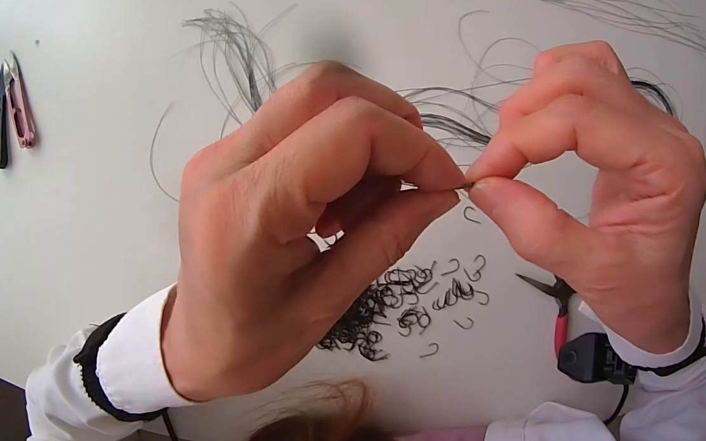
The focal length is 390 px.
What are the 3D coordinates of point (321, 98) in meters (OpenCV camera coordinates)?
(-0.008, -0.032, 0.100)

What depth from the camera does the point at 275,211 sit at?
3.39 inches

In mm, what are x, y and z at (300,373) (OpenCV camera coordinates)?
(-38, 111, 267)

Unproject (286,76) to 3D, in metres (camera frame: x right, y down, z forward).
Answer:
(-0.045, -0.097, 0.250)

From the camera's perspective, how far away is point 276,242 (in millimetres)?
89

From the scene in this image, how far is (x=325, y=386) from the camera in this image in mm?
267

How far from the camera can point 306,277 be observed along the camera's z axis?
0.356ft

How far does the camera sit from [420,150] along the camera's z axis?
0.328 ft

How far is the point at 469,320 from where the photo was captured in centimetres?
27.0

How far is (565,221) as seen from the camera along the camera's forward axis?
4.07 inches

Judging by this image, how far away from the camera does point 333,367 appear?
0.266 metres

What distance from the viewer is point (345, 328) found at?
0.862ft

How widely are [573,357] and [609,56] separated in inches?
7.40
